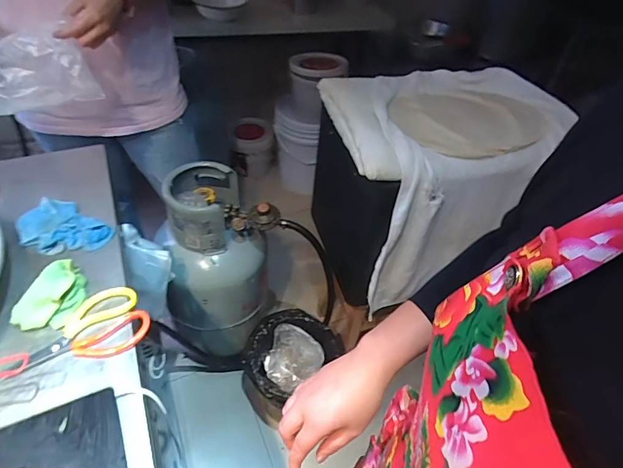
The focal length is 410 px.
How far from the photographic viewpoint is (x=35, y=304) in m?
0.60

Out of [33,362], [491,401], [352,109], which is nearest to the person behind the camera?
[491,401]

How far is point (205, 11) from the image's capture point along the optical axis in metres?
1.52

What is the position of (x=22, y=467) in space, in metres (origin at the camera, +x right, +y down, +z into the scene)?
(-0.319, 0.257, 0.455)

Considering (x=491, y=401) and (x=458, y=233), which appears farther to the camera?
(x=458, y=233)

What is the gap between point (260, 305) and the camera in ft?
4.07

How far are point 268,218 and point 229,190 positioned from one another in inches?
8.96

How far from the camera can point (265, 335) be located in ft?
3.94

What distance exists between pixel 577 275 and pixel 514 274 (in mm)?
33

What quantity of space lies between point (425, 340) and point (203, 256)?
2.368ft

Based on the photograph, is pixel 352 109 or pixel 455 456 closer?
pixel 455 456

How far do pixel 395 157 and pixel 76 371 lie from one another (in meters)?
0.62

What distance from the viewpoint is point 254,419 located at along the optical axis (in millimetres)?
1358

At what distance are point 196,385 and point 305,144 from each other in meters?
1.05

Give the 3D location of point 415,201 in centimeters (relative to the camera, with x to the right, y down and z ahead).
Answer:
(20.6, -6.5, 81.5)

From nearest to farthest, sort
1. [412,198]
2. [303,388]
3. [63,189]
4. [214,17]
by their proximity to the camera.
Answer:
[303,388] → [412,198] → [63,189] → [214,17]

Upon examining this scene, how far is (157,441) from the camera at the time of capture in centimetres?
103.8

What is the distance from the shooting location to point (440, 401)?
10.17 inches

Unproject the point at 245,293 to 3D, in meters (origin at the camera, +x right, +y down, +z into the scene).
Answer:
(-0.185, 0.166, 1.158)

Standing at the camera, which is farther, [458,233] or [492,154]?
[458,233]

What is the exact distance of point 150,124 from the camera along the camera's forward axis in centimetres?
103.9

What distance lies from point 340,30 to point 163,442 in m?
1.73

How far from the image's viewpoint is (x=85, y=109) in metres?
0.93
